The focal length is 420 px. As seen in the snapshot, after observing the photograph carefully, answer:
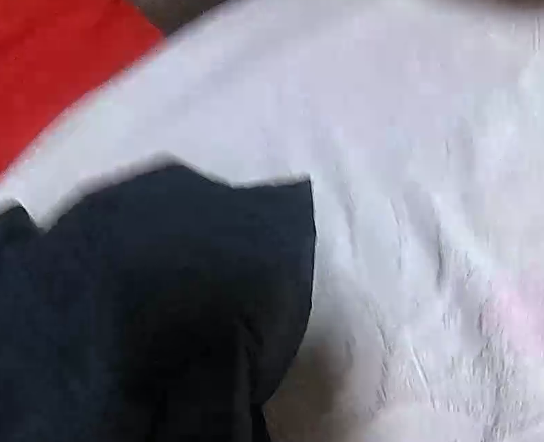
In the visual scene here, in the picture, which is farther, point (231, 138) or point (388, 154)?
point (231, 138)

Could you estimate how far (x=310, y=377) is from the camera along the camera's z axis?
0.151m

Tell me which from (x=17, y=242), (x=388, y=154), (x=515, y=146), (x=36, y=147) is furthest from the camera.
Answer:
(x=36, y=147)

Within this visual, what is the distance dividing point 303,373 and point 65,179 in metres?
0.294

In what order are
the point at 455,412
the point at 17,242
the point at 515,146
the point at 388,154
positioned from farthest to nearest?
the point at 17,242 → the point at 388,154 → the point at 515,146 → the point at 455,412

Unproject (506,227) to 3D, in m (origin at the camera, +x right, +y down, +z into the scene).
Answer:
(0.090, -0.002, 0.143)

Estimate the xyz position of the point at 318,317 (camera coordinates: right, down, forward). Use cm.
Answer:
(1.9, 3.8, 16.5)

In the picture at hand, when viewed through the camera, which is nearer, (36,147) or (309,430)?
(309,430)

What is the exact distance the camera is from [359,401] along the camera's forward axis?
134 mm

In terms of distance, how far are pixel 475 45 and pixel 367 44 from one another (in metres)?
0.072

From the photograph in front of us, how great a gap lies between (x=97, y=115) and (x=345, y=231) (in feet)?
1.133

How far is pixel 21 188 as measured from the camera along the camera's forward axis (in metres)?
0.406

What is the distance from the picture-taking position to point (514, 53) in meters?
0.199

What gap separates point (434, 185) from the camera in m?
0.169

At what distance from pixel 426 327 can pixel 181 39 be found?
17.01 inches

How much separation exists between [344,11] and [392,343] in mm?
268

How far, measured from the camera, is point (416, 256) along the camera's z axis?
0.160m

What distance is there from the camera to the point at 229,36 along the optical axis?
0.383 meters

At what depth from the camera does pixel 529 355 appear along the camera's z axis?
113 millimetres

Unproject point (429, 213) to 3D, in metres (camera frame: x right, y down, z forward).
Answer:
(0.064, -0.005, 0.164)

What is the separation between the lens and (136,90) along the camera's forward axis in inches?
16.03

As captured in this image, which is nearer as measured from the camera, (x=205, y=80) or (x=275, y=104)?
(x=275, y=104)

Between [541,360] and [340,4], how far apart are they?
0.307 metres
